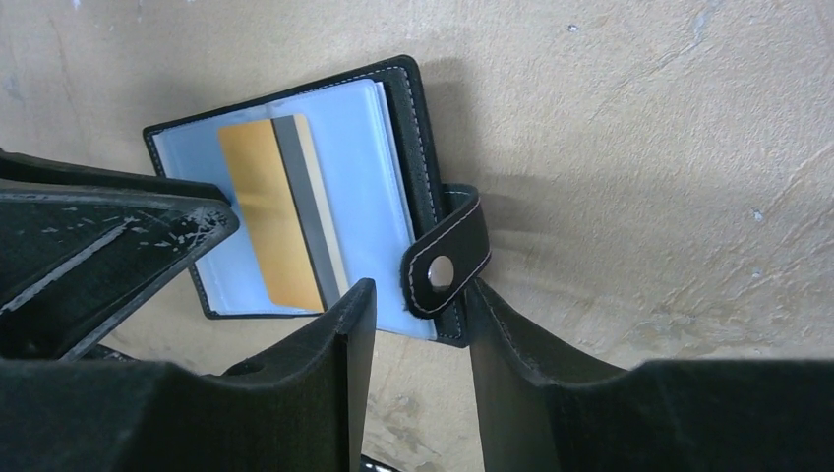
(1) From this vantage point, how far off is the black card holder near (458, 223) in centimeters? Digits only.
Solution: 13.1
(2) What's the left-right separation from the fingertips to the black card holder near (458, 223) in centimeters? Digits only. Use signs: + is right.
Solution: +1.2
